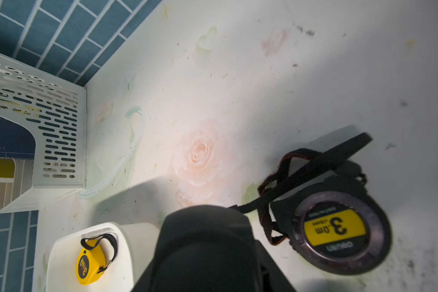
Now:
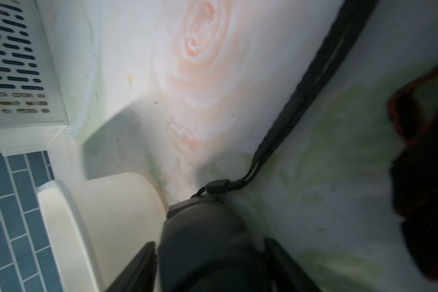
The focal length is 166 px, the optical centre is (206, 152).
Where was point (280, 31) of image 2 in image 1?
[229, 161]
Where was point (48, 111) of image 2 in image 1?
[73, 176]
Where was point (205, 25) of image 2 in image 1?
[200, 151]
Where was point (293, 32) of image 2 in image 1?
[233, 163]
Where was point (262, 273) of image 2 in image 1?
moved
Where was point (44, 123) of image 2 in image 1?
[68, 186]
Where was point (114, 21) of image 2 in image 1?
[151, 135]
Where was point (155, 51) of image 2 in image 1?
[174, 155]
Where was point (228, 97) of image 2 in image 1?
[210, 182]
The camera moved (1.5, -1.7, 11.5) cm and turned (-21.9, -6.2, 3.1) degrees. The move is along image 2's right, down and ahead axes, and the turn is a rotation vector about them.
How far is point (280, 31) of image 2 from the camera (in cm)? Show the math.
Match in image 1: (229, 161)
Lens distortion: small, but non-square pixels can throw off triangulation
Depth ~ 7.4 cm
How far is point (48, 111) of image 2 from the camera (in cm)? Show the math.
Match in image 1: (73, 176)
Lens distortion: small
Corrected for the turn = (73, 176) rotated by (21.9, 6.2, -3.1) degrees = (99, 119)
Parallax in x = 99 - 48 = 51 px
Pixels from centre = 99 - 206 = -107 px
Depth = (focal length * move right - pixels from centre * move ahead) / parallax = (166 * 1.5 - (-107) * 11.5) / 51 = (249 - (-1230.5)) / 51 = 1479.5 / 51 = 29.0 cm
